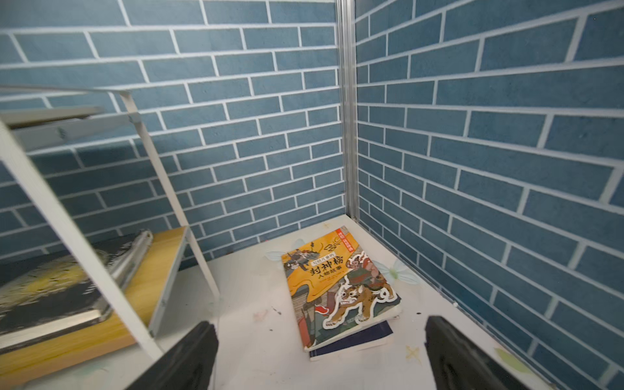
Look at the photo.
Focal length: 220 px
Looking through the camera, the point at 234,130 is about 52 cm away.
Looking through the camera, the point at 344,132 is about 64 cm away.
Looking through the camera, the point at 128,310 is about 20 cm away.
Looking through the camera, the point at 180,182 is about 52 cm away.
Looking through the camera, the point at 489,17 is about 28 cm away.
Looking through the camera, the point at 438,310 is about 38 cm away.
A straight line from the point at 128,310 to the point at 180,182 would be 38 cm long.
The depth of the point at 357,346 is 35 cm.
